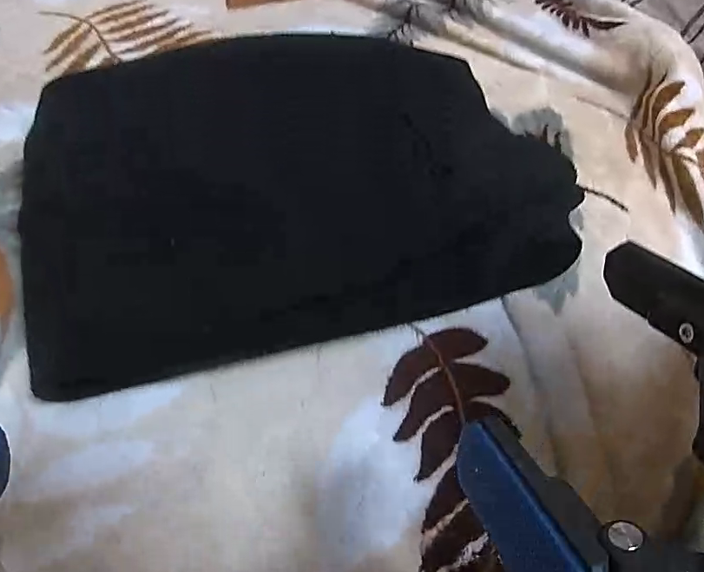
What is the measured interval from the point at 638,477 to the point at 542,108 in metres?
0.234

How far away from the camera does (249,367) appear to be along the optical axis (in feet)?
0.575

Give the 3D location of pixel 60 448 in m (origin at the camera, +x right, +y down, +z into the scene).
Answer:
(-0.088, 0.052, 0.143)

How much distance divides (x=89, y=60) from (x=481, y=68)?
26.0 cm

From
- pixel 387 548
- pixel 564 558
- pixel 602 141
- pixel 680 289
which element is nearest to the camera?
pixel 564 558

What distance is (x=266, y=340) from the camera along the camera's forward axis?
0.168 m

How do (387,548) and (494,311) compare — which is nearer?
(387,548)

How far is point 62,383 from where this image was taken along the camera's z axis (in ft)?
0.483

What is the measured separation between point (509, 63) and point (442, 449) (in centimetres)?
29.0

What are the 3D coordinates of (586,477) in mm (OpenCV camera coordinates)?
(89, 69, 176)

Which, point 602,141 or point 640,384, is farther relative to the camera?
point 602,141

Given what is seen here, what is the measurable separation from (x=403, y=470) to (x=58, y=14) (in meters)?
0.376

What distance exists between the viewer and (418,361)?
190mm

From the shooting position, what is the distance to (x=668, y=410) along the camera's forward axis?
20.1 centimetres

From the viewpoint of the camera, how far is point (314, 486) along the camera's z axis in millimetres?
155

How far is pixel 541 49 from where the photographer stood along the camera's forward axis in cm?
37.0

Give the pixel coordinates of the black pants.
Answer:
(285,210)

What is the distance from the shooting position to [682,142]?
0.968ft
